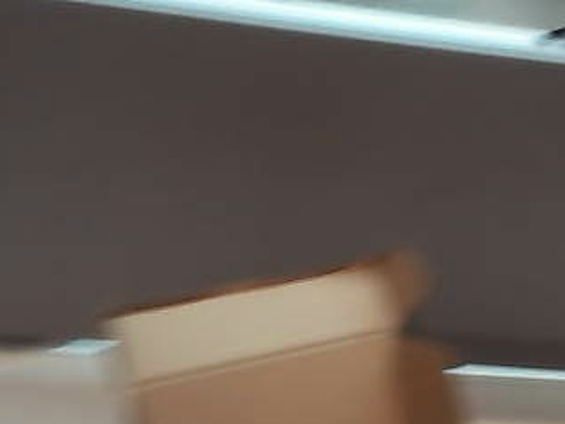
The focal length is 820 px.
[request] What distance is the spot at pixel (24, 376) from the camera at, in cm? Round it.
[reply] 73 centimeters
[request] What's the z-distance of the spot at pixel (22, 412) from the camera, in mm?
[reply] 704 millimeters
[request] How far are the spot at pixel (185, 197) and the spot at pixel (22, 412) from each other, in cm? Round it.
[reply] 24 centimeters
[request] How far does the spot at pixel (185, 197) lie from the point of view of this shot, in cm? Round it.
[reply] 62 centimeters
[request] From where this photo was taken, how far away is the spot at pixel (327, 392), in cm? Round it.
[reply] 56 centimeters
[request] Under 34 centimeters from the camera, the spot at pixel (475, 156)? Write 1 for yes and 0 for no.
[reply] 0
